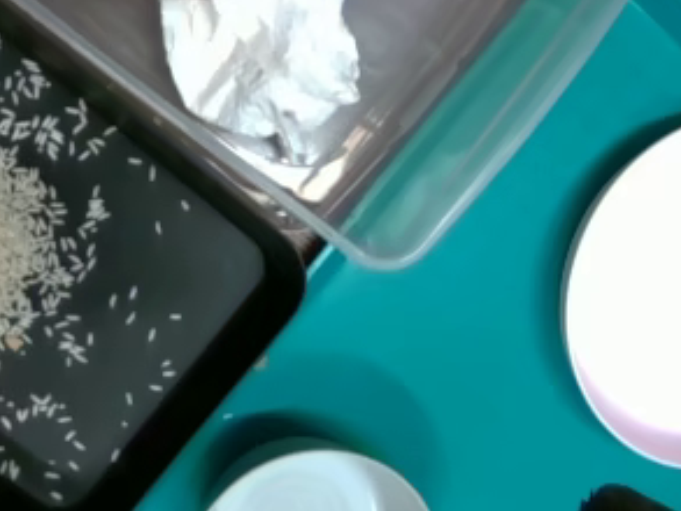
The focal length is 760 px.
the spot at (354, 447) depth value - 39.5 cm
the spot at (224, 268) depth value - 36.2 cm
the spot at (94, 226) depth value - 34.0 cm
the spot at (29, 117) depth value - 32.4 cm
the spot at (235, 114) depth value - 32.8 cm
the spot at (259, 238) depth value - 36.2 cm
